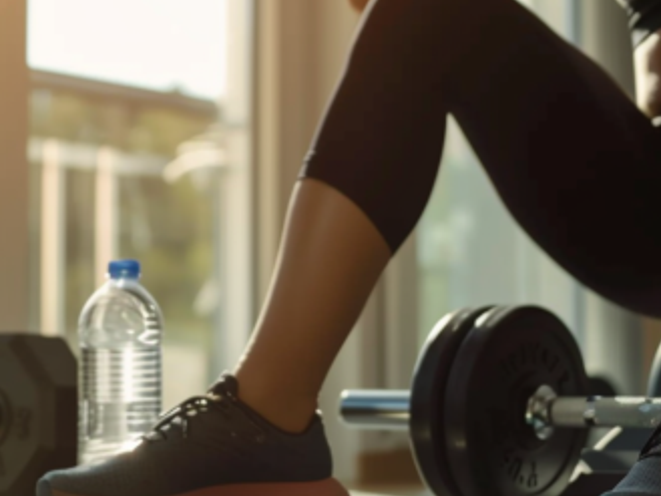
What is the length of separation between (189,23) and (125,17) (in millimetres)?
153

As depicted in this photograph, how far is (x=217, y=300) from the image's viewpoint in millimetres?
2925

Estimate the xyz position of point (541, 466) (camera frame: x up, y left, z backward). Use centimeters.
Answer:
(-23, -22, -151)

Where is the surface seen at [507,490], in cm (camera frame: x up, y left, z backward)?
(-25, -18, -146)

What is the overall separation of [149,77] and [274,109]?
0.40m

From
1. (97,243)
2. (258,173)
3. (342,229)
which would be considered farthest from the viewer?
(97,243)

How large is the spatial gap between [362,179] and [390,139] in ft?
0.15

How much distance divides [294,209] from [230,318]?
1.62 metres

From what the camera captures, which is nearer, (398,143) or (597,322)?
(398,143)

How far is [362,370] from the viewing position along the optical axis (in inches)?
113

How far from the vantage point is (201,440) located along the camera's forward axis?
1217 mm

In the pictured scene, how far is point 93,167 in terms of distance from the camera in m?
3.62

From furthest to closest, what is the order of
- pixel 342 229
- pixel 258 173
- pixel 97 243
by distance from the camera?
pixel 97 243 > pixel 258 173 > pixel 342 229

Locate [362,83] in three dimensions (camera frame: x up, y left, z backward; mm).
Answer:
(146, -28, -1278)

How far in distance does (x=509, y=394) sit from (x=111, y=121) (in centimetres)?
216

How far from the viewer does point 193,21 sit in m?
3.02

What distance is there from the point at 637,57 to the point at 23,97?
4.06ft

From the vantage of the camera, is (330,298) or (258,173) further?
(258,173)

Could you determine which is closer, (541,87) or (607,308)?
(541,87)

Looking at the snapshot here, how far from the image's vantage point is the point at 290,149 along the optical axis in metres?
2.89

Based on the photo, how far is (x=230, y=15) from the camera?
294cm

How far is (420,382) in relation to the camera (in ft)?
4.70

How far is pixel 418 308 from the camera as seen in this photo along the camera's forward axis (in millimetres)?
3016
